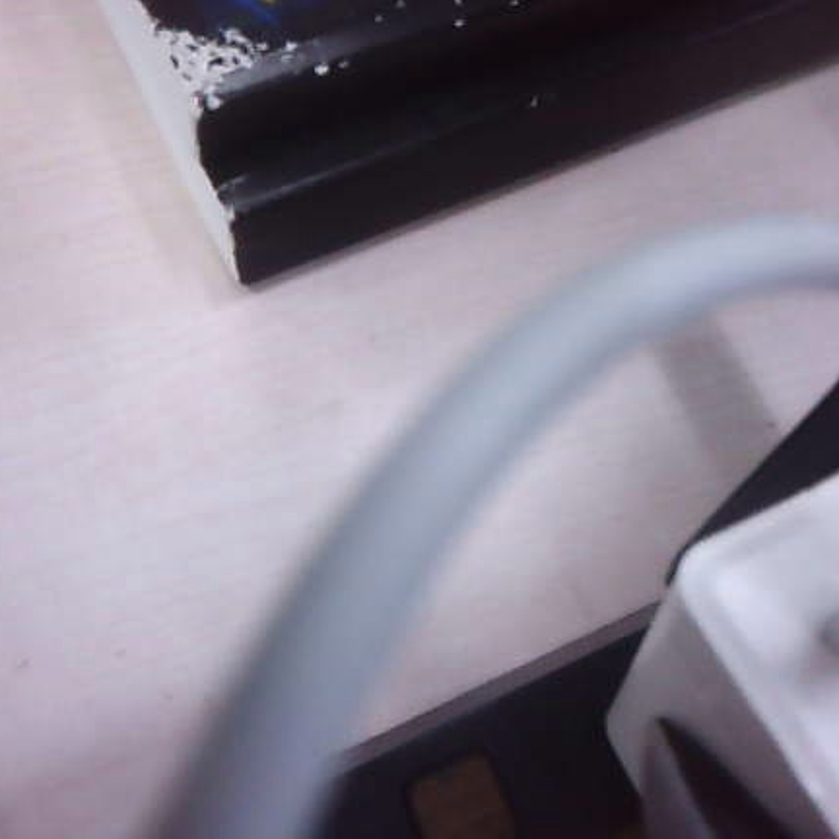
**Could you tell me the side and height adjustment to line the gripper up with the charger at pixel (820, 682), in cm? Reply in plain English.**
4.9 centimeters to the right and 1.4 centimeters up, roughly.

